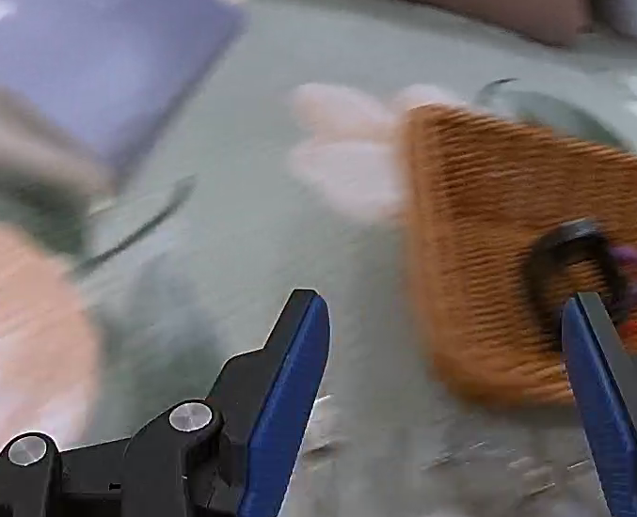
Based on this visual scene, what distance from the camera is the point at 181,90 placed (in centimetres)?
38.0

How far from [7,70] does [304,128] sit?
206mm

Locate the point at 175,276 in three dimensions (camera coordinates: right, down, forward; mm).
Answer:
(-71, 11, 284)

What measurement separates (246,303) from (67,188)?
12.4 cm

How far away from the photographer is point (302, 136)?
389mm

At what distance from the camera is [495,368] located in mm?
200

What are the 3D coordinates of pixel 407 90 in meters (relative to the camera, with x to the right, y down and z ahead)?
(0.074, -0.141, 0.469)

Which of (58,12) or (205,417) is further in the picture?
(58,12)

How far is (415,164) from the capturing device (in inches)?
10.96

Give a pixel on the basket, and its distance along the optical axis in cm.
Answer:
(463, 186), 34.0 cm

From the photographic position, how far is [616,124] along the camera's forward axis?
51.3 cm

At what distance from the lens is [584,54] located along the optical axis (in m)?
0.651

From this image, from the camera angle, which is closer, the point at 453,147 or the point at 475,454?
the point at 475,454

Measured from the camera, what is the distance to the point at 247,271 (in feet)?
0.977

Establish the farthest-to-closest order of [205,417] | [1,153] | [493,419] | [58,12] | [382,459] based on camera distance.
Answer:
[58,12] → [1,153] → [493,419] → [382,459] → [205,417]

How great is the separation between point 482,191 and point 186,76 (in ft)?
0.714

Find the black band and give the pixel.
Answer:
(567, 254)

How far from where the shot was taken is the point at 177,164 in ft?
1.121

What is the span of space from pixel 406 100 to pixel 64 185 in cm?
27.9
